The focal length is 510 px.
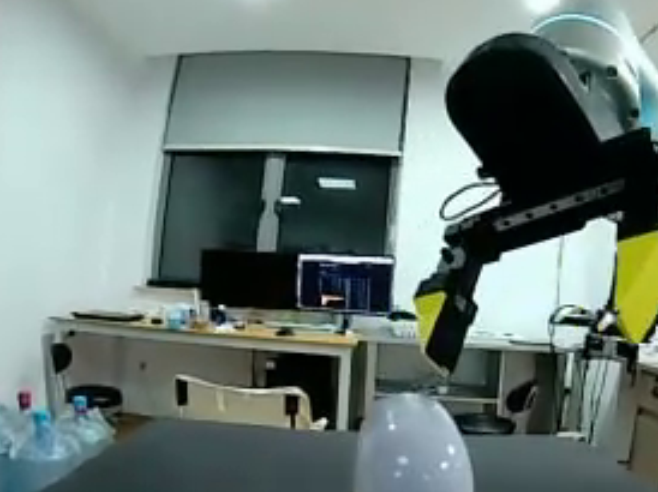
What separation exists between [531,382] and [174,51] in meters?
2.909

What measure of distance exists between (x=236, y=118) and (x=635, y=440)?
285.6 cm

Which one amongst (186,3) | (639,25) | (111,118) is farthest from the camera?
(111,118)

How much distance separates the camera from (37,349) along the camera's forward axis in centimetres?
229.3

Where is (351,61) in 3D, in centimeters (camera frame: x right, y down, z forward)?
(11.4, -119.5, 311.4)

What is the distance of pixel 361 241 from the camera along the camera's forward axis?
304.3 cm

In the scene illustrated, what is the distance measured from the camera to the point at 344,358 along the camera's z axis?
228.4 cm

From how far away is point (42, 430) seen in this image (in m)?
1.458

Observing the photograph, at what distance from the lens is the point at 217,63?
321.2cm

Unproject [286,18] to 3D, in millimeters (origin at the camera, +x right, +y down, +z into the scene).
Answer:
(-274, -1295, 2668)

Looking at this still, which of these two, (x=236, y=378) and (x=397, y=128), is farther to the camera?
(x=397, y=128)

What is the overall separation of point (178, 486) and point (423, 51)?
2.932 metres

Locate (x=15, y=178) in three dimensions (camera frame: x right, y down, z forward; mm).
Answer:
(-1538, -373, 2119)

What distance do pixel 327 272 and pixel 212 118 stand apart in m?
1.322

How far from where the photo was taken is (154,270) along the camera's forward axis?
308.7 centimetres

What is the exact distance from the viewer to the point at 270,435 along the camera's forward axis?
0.683m

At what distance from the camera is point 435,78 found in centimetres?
303.4

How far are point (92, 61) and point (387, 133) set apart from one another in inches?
73.35

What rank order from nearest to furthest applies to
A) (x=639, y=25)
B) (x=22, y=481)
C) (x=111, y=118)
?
(x=22, y=481), (x=639, y=25), (x=111, y=118)

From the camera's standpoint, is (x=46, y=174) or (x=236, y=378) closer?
(x=46, y=174)

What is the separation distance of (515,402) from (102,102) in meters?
2.802

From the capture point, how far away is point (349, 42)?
2.931 metres

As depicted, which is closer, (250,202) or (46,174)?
(46,174)
